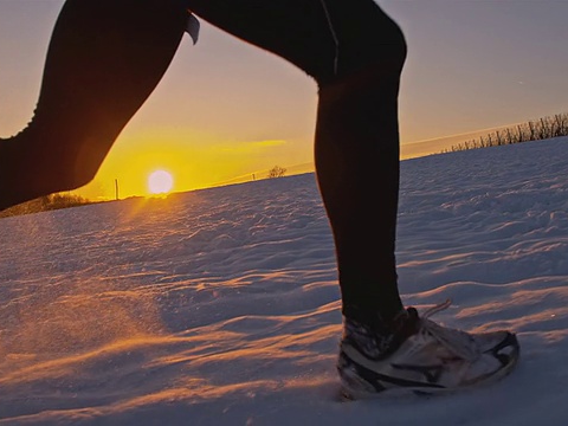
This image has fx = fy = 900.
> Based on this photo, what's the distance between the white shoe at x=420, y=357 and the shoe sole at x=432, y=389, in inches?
2.0 inches
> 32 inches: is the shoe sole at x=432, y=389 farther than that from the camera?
Yep
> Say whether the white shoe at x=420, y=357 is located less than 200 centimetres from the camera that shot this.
Yep
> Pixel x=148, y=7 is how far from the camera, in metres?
1.458 metres
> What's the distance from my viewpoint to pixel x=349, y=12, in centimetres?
139.5 centimetres
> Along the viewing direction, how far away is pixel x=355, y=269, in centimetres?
143.8 centimetres
